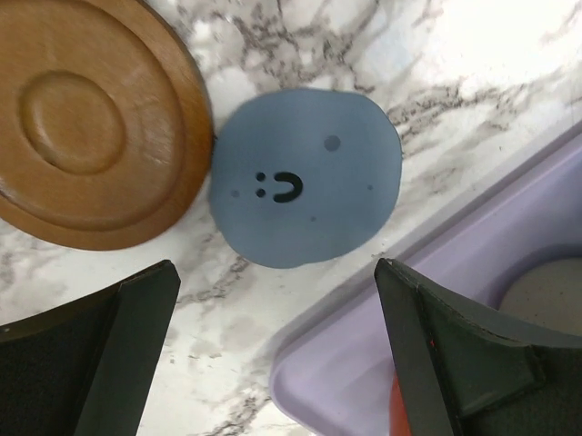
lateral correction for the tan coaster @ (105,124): Left by 6.7 cm
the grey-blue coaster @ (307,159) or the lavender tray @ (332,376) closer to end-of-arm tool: The grey-blue coaster
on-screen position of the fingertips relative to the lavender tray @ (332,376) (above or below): Above
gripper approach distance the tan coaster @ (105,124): 3.9 cm
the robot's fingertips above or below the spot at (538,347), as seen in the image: Above
